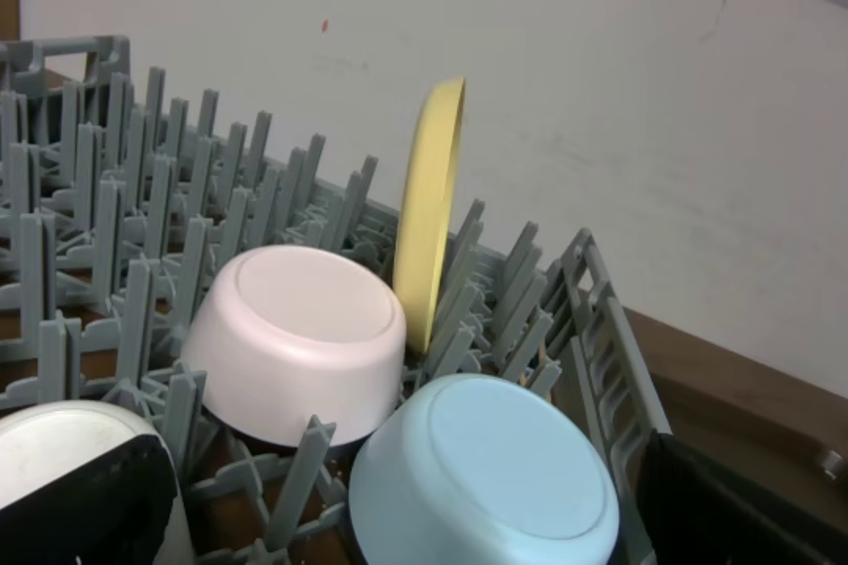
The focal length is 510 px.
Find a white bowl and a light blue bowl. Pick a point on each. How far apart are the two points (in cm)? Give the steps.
White bowl: at (294, 342), depth ≈ 22.3 cm
Light blue bowl: at (482, 487), depth ≈ 19.0 cm
Gap across the image ≈ 9.2 cm
Depth gap = 22.3 - 19.0 = 3.3 cm
Distance = √(gap across the image² + depth gap²) = √(9.2² + 3.3²) = 9.8 cm
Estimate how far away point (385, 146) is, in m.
0.59
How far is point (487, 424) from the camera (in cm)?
22.0
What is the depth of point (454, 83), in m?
0.29
